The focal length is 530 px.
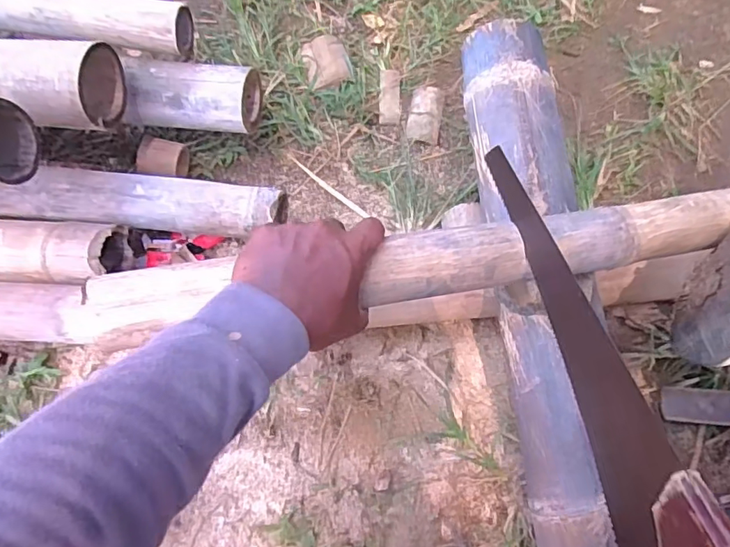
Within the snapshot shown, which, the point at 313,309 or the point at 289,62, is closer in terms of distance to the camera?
the point at 313,309

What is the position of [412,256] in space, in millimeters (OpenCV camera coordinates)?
(39, -14, 427)

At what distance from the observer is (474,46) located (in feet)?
1.967

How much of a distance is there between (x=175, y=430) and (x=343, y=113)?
2.041 ft

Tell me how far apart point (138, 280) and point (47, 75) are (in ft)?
0.932

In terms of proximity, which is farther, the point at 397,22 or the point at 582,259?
the point at 397,22

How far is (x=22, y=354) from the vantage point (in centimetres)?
63.2

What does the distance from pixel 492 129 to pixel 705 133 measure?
40.0 centimetres

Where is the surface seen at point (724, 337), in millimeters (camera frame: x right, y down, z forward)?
(291, 52, 417)

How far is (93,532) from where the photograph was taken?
0.735 feet

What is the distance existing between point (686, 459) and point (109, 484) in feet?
1.775

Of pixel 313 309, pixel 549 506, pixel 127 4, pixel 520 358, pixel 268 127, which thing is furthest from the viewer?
pixel 268 127

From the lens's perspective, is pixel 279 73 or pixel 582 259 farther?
pixel 279 73

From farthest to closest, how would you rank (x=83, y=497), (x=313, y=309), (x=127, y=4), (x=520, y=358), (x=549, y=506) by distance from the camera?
(x=127, y=4) → (x=520, y=358) → (x=549, y=506) → (x=313, y=309) → (x=83, y=497)

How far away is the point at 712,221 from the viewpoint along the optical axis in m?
0.475

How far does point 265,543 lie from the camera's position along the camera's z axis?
0.525m

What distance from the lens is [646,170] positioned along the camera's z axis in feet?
2.361

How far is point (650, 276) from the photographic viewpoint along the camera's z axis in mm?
636

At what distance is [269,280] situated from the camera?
365 millimetres

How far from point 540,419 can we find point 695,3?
0.774 m

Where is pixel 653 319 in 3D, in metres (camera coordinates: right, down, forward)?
(0.338, 0.053, 0.608)

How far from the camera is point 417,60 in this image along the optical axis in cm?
83.8

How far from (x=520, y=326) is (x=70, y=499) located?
0.374 m
